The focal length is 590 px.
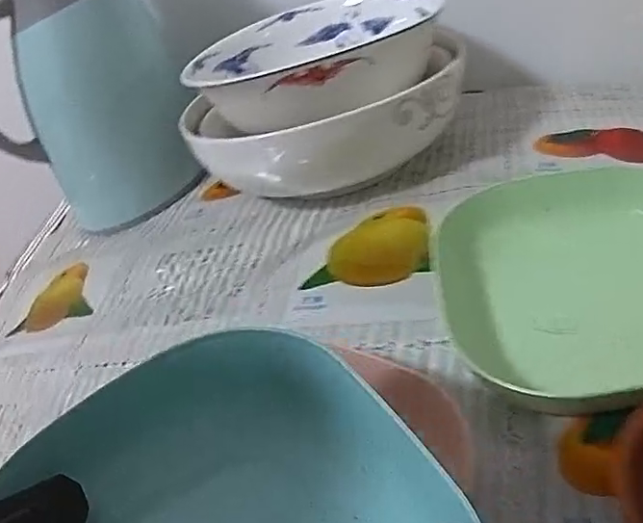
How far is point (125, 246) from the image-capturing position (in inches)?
16.95

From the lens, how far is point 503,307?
26.4 cm

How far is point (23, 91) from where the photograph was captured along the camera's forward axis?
40.8 cm

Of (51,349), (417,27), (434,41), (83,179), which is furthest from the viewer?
(83,179)

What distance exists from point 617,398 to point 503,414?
48 millimetres

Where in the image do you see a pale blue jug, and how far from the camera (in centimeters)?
(87,75), 39.9 centimeters

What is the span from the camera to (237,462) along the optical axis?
17.2 cm

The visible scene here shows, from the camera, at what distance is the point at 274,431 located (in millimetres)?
171

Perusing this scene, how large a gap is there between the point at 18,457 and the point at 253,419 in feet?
0.25

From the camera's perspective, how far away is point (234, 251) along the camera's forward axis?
0.37 meters

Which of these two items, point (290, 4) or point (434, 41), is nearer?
point (434, 41)

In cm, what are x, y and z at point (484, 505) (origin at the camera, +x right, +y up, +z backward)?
(5.6, -8.6, -19.1)

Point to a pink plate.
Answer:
[424,403]

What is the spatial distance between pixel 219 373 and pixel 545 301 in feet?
0.52

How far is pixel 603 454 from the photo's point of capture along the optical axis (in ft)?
0.62

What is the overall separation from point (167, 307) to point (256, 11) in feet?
0.92

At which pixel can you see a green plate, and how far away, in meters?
(606, 277), 0.260 meters

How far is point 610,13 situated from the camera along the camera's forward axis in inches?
16.69

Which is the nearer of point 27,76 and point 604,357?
point 604,357

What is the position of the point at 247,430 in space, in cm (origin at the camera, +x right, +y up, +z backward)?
(-2.3, -4.9, -17.5)
